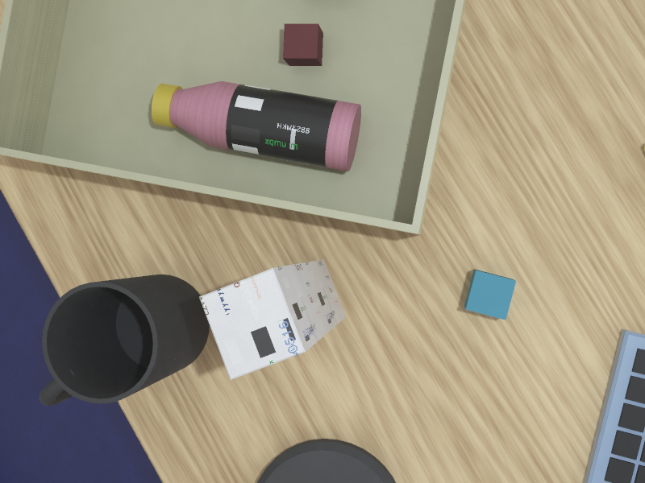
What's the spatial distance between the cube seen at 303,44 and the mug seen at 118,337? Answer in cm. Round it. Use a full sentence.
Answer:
From the cube seen at 303,44 to the mug seen at 118,337 it is 26 centimetres.
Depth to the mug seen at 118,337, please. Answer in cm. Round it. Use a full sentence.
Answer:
Looking through the camera, the mug seen at 118,337 is about 58 centimetres away.
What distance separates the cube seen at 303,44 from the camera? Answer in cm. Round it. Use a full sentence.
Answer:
From the viewpoint of this photo, the cube seen at 303,44 is 54 centimetres away.
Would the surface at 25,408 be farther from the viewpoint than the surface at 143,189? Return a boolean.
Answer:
True
